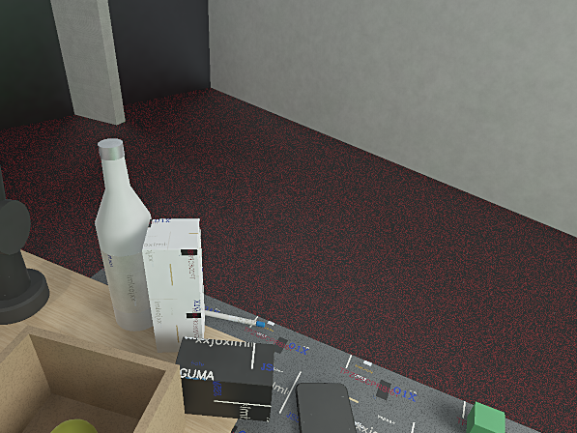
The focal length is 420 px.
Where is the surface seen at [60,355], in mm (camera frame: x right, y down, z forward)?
(-274, 167, 481)

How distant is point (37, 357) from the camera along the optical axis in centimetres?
49.4

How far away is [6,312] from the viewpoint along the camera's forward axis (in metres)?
0.610

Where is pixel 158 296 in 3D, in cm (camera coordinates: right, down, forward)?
(-17.5, 10.7, 54.8)

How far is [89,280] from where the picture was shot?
0.724 metres

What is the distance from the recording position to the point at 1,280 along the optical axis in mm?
602

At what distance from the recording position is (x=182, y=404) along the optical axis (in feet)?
1.611

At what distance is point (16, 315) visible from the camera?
2.037ft

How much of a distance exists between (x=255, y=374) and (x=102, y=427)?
205 mm

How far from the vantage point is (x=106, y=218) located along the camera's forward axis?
535mm

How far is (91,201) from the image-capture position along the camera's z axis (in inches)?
94.51

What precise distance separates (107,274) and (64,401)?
17.4cm

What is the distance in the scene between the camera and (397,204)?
8.605 ft

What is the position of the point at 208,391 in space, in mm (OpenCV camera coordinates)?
(-99, 215, 507)

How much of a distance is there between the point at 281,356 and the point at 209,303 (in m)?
0.159

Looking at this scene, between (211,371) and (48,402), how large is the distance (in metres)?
0.228
